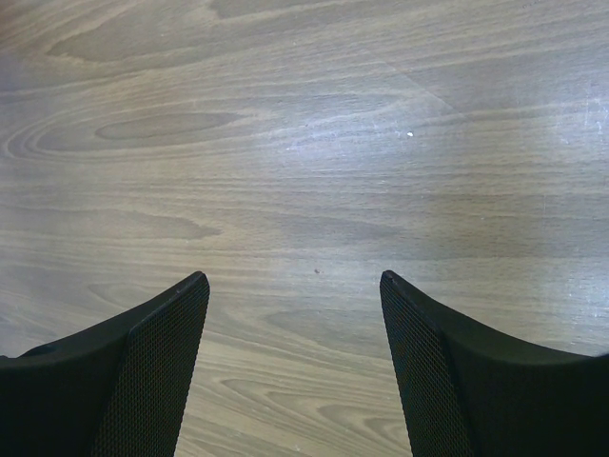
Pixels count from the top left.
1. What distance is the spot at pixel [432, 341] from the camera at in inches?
3.5
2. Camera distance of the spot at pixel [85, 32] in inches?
11.9
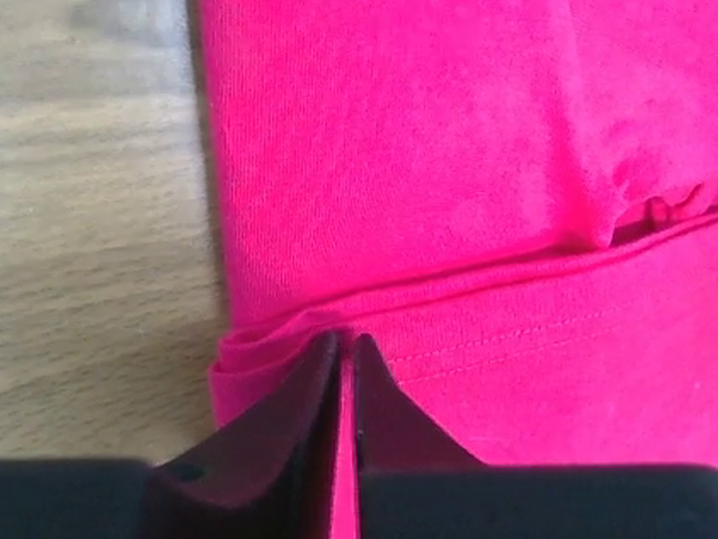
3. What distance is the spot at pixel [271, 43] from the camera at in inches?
5.1
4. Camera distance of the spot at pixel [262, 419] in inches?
3.8
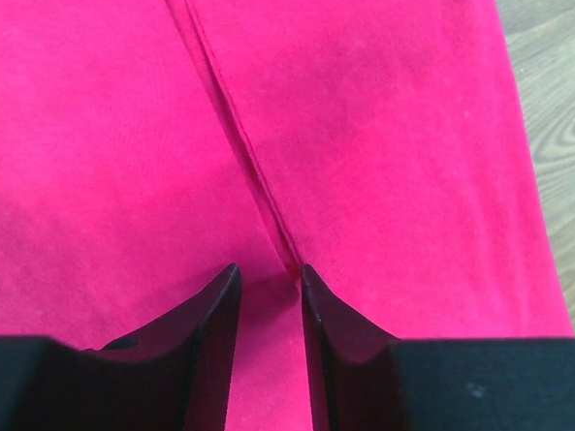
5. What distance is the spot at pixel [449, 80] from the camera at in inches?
6.5
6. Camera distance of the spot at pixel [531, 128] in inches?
7.2
